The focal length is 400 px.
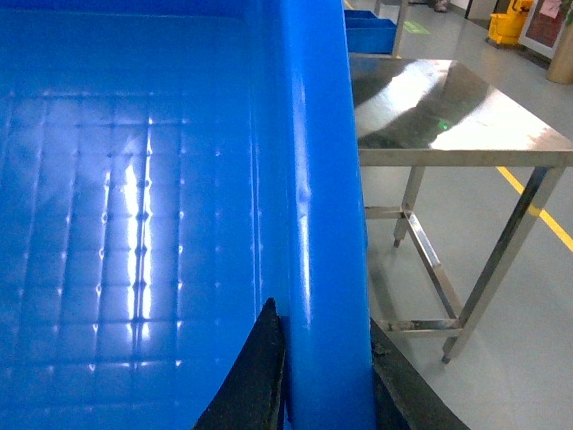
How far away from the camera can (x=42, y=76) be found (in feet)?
0.832

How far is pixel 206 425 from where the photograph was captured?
63 mm

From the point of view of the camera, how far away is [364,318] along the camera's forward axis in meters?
0.078

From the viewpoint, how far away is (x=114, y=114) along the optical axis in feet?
0.832

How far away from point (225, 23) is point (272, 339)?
248mm

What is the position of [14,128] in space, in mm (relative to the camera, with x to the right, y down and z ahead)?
(-168, -54, 245)

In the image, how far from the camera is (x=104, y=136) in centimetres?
25.0

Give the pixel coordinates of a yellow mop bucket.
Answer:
[506, 23]

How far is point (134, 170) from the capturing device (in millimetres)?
247

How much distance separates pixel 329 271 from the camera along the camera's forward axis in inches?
3.11

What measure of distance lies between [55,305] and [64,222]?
48 mm

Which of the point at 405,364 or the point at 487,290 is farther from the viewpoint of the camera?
the point at 487,290

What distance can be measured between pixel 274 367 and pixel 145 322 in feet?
0.556

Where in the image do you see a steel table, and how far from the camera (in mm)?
(454, 122), 909 mm

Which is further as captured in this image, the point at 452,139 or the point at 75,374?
the point at 452,139

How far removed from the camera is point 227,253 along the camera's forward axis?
0.778 ft

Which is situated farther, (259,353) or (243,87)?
(243,87)

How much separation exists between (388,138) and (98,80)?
672 mm

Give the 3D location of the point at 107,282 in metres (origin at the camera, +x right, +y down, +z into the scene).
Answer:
(-0.102, 0.039, 0.227)
